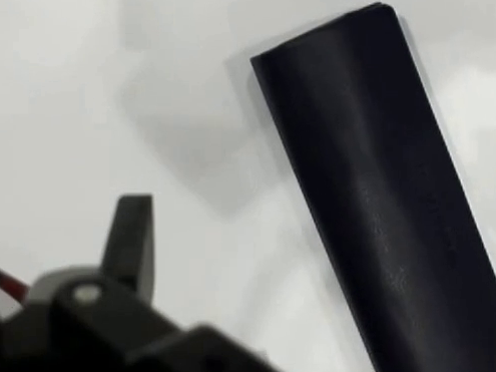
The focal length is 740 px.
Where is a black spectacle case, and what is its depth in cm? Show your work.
Location: (396, 198)
Edges: (321, 240), (461, 187)
Span in pixels = √((461 - 321)² + (240 - 187)²) = 150 px
Real span ≈ 5.8 cm
Distance = focal length · real span / span in pixels = 740 · 5.8 / 150 = 28.6 cm
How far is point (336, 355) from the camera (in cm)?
32.8
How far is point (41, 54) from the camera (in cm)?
33.2
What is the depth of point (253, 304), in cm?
33.2
